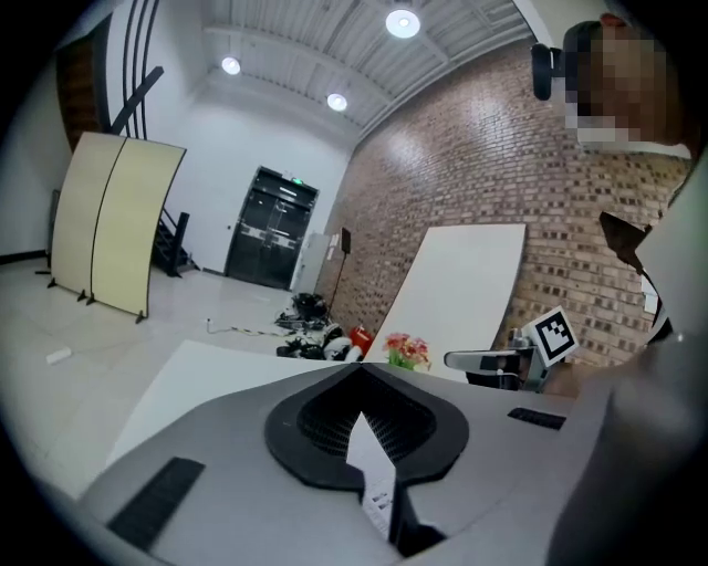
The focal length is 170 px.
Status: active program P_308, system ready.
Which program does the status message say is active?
Program P_308
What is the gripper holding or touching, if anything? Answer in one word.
Nothing
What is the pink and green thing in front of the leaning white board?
It is a bunch of pink flowers with green leaves.
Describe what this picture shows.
A fisheye view of a large room with a brick wall, dark double doors, standing panels, flowers, a person at the right, and part of a gripper device in the foreground.
Which of the spot at pixel (x=226, y=197) and the green sign seen at (x=299, y=181) is at the front, depth-wise? Reply in plain English.
From the camera's viewpoint, the closer of the spot at pixel (x=226, y=197) and the green sign seen at (x=299, y=181) is the spot at pixel (x=226, y=197).
